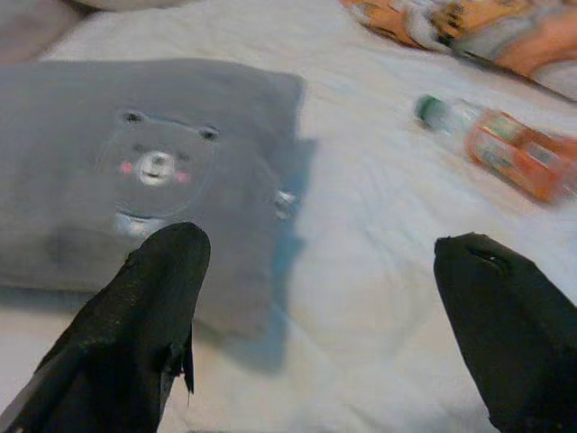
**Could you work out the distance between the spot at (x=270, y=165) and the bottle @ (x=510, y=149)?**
9.2in

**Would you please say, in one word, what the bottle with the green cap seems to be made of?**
Plastic

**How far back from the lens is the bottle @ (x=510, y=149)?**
13.8in

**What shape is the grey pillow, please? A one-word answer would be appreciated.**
Rectangular

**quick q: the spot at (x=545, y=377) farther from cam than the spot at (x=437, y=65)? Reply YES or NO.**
NO

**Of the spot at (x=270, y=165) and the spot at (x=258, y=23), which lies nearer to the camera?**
The spot at (x=270, y=165)

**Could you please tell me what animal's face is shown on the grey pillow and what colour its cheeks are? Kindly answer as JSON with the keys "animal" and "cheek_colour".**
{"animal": "bear", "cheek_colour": "pink"}

